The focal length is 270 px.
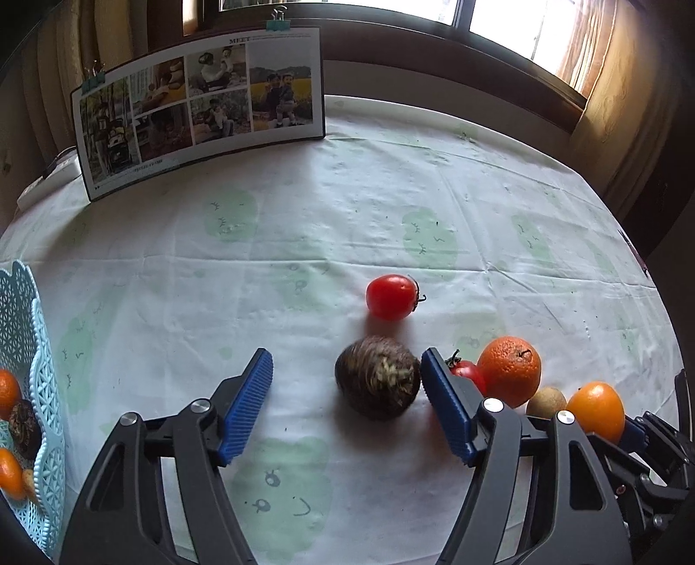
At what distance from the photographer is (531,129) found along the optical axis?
1.823 ft

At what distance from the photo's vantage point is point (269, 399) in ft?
0.382

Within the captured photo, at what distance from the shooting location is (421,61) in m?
0.459

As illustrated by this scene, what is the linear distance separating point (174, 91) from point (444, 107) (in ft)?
2.042

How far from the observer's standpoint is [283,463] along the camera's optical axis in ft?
0.324

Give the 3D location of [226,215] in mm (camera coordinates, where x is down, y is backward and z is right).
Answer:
(-53, -186, -91)

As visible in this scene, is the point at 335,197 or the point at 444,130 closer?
the point at 335,197

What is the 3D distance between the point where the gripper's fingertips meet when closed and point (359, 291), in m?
0.043

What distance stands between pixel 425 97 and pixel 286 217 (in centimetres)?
59.1

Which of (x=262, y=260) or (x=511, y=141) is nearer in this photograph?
(x=262, y=260)

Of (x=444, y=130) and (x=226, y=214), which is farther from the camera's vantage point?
(x=444, y=130)

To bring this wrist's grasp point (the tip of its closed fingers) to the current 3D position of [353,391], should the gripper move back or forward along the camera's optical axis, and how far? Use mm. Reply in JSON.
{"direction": "back", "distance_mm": 23}

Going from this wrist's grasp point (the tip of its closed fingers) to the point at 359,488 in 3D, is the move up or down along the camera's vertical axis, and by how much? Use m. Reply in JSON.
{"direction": "down", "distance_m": 0.057}

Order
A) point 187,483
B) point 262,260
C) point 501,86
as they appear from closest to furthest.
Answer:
point 187,483 → point 262,260 → point 501,86

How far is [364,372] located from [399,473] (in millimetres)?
55

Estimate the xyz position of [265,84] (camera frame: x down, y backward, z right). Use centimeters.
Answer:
(-21.0, -21.3, -8.4)

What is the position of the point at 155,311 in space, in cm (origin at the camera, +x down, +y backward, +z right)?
(1.6, -13.4, -11.6)

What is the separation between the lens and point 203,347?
12.6cm

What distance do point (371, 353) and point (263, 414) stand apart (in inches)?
2.33

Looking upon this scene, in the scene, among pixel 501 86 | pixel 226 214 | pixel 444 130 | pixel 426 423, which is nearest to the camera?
pixel 426 423

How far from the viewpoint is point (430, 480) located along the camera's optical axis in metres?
0.099

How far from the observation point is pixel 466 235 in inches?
7.89

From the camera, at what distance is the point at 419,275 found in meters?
0.171

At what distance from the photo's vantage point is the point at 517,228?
22.1 cm

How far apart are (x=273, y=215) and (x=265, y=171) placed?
66 millimetres

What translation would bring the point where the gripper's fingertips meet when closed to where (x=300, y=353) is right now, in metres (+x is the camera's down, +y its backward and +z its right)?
(0.000, -0.002, -0.023)

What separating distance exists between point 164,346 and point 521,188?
0.397 metres
